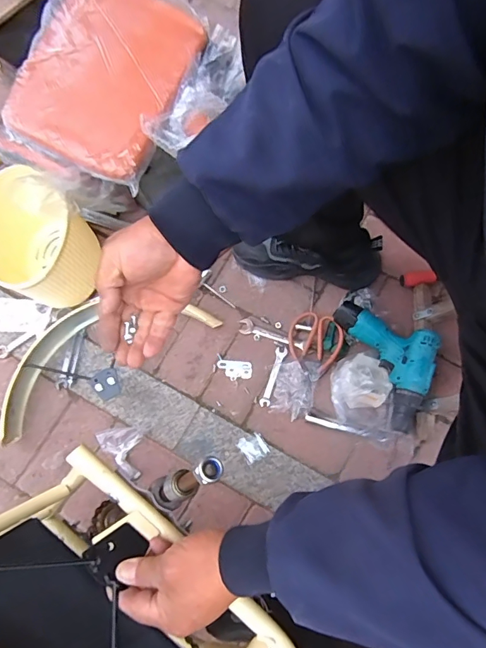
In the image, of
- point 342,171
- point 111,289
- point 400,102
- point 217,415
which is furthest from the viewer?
point 217,415

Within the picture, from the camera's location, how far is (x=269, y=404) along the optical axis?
80.4 centimetres

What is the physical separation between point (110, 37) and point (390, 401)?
0.778m

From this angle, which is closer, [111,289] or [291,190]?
[291,190]

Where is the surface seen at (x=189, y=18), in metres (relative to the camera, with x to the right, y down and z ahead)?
(-0.081, -0.499, 0.856)

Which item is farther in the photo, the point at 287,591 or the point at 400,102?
the point at 400,102

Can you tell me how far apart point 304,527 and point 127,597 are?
184 mm

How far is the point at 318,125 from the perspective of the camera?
1.213ft

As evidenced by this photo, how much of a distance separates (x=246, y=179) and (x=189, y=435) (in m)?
0.535

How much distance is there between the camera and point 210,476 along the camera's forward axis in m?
0.366

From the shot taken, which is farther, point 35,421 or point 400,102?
point 35,421

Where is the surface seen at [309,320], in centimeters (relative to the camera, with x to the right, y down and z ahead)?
(13.0, 0.0, 84.4)

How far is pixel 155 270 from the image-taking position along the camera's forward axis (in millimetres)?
457

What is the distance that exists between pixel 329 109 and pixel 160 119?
0.510m

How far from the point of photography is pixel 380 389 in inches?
28.76

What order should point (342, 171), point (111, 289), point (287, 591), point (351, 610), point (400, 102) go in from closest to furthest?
point (351, 610) < point (287, 591) < point (400, 102) < point (342, 171) < point (111, 289)

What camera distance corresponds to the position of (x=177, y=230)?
46.1 cm

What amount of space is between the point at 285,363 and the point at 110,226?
0.480m

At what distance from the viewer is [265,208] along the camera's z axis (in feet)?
1.351

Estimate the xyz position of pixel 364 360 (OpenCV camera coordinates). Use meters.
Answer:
(0.216, 0.067, 0.757)

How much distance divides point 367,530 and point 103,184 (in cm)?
75.2

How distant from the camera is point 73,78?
84.8 cm

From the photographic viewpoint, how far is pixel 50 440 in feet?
2.738
